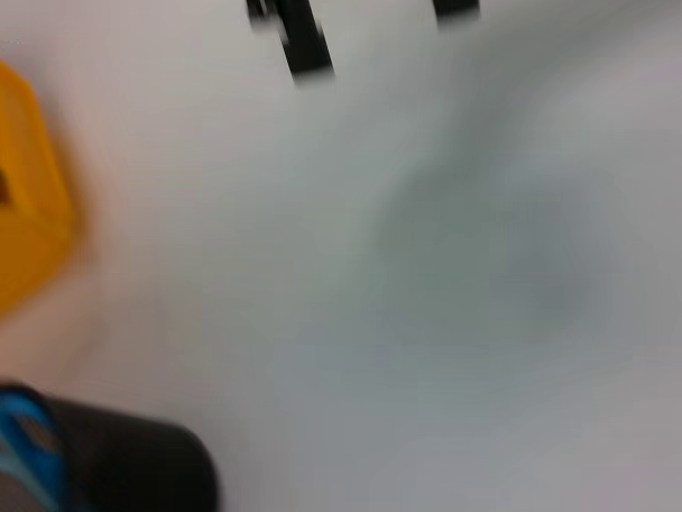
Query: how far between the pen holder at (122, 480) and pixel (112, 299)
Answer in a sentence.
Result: The direct distance between the pen holder at (122, 480) and pixel (112, 299) works out to 14.4 cm.
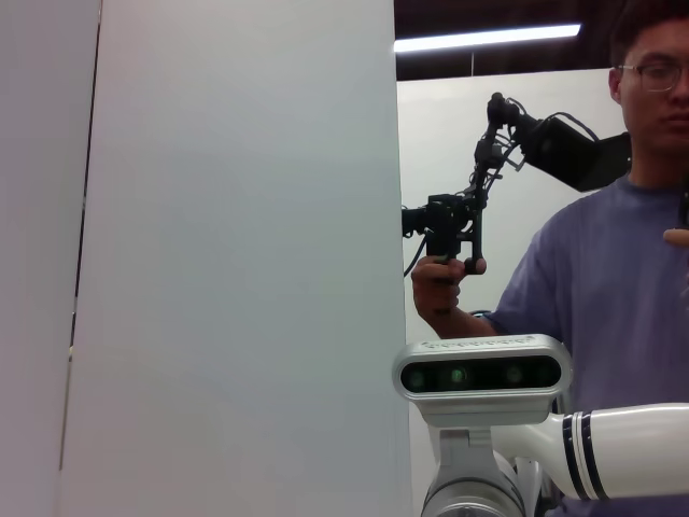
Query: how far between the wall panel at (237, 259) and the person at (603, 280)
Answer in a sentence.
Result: The direct distance between the wall panel at (237, 259) and the person at (603, 280) works out to 56.8 cm.
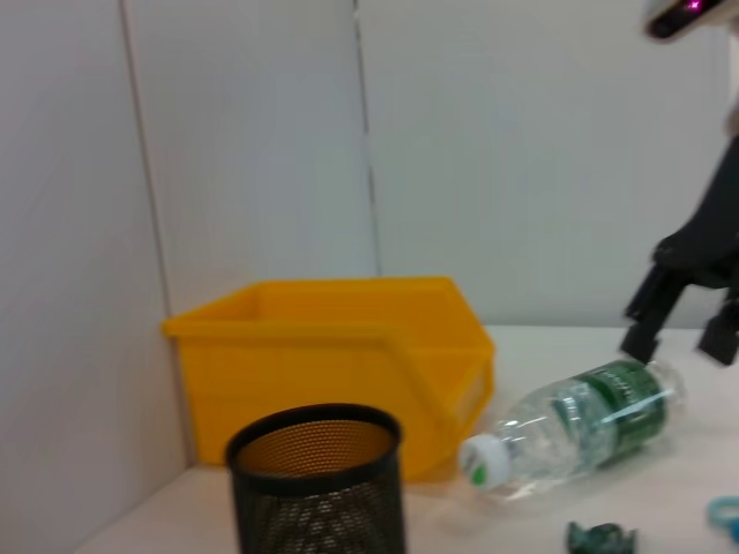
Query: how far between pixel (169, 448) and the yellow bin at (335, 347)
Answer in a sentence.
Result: The direct distance between pixel (169, 448) and the yellow bin at (335, 347) works out to 16.2 cm.
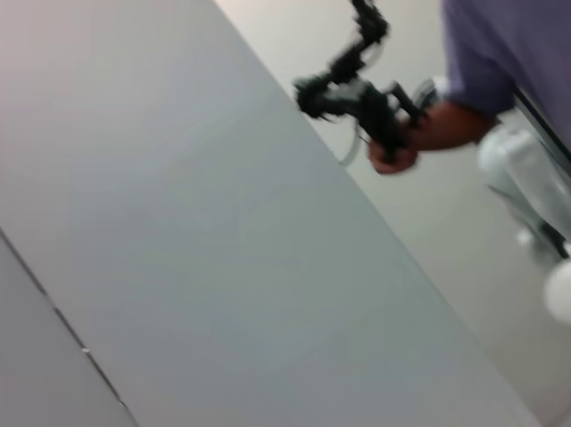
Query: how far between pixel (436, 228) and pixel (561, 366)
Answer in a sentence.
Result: The direct distance between pixel (436, 228) and pixel (561, 366) works out to 72.5 cm.
